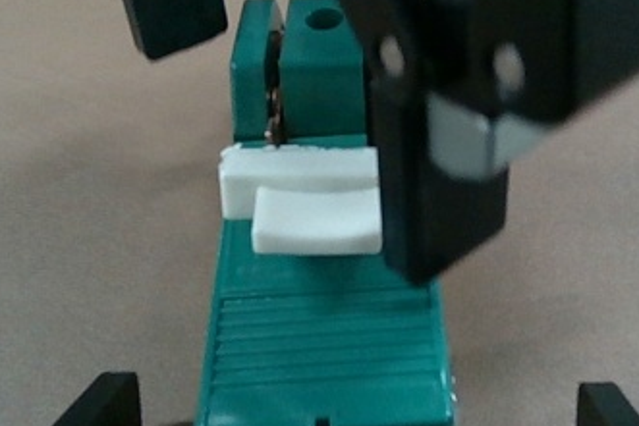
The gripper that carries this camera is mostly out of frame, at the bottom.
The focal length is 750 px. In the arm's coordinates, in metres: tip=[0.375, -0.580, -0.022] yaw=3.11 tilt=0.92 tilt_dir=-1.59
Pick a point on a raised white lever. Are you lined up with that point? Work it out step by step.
Raised white lever: at (307, 205)
Going straight down, the gripper lands at: (360, 419)
Gap right in the picture ≈ -0.005 m
Gap up in the picture ≈ 0.012 m
Picture right, in the arm's axes = (cos(yaw), sin(yaw)) = (cos(3.11), sin(3.11)) = (-1.000, 0.032)
Picture up, in the arm's axes = (-sin(yaw), cos(yaw)) = (-0.032, -1.000)
Move = gap right · picture right + gap up · picture up = -0.005 · (-1.000, 0.032) + 0.012 · (-0.032, -1.000) = (0.005, -0.012) m
New position = tip + move = (0.375, -0.580) + (0.005, -0.012) = (0.380, -0.592) m
Length of the move = √(0.005² + (-0.012)²) = 0.013 m
Lined up (within 0.02 m)? 0.013 < 0.02, so yes
